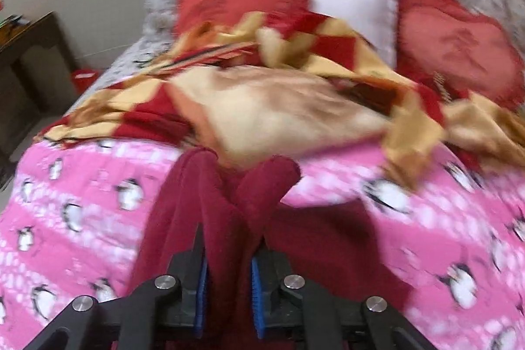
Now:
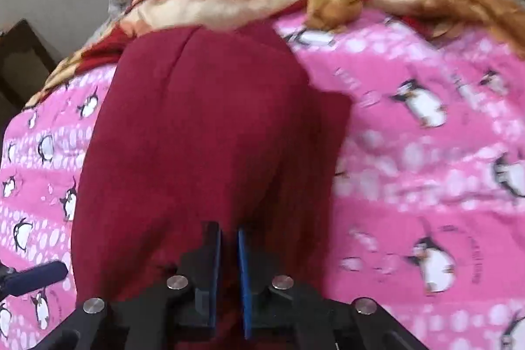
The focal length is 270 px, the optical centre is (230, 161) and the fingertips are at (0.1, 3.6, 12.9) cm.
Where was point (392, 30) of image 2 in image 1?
[456, 187]
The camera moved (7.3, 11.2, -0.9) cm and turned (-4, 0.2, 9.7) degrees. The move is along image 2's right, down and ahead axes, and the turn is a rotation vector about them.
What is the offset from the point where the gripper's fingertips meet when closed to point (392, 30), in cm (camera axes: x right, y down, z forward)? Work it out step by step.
Same point in image 1: (456, 187)
Lens distortion: too large to triangulate
Estimated depth ≈ 22.6 cm
Right of the camera ≈ 17.3 cm
Down from the camera ≈ -14.1 cm
From the fingertips = (right, down, depth) − fingertips = (17.3, -14.1, 22.6) − (0.1, 3.6, 12.9) = (17.2, -17.7, 9.7) cm
Between the fingers? no
